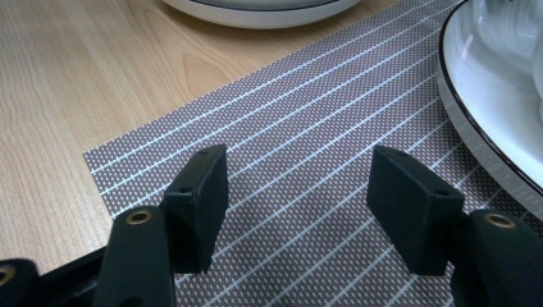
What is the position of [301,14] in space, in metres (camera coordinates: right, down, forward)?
(0.017, -0.075, 0.151)

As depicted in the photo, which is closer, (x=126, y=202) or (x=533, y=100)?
(x=126, y=202)

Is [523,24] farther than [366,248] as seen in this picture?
Yes

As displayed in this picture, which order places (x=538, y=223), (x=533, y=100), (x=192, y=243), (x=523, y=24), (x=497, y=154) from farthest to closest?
(x=523, y=24) → (x=533, y=100) → (x=538, y=223) → (x=497, y=154) → (x=192, y=243)

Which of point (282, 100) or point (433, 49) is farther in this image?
point (433, 49)

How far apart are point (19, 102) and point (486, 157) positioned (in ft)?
0.721

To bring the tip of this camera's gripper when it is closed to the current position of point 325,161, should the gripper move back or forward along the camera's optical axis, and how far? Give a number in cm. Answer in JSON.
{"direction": "forward", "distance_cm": 1.8}

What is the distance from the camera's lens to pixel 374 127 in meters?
0.142

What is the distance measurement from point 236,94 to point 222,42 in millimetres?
46

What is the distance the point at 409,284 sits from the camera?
10.3cm

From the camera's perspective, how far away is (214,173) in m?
0.082

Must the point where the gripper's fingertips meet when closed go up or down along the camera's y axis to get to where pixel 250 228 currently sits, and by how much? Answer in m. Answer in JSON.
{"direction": "down", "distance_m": 0.024}

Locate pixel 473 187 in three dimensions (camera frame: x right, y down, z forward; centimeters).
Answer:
(9.2, 1.6, 12.5)

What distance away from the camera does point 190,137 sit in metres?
0.136

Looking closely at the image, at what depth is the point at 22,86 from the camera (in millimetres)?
153

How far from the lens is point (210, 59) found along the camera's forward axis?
168mm

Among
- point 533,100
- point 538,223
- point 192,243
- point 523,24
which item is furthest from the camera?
point 523,24

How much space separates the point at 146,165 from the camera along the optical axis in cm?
12.8

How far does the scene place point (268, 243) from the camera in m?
0.110

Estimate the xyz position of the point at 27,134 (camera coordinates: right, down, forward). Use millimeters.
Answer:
(-119, -9, 136)

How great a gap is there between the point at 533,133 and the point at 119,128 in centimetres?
20.0

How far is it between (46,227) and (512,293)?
14.6cm

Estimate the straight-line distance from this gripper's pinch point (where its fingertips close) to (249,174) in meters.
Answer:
0.023

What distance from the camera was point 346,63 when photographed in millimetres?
168

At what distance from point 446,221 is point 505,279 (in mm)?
21

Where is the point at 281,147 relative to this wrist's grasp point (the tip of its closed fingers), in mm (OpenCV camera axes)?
(-4, -9, 22)

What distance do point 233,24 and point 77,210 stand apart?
0.121 metres
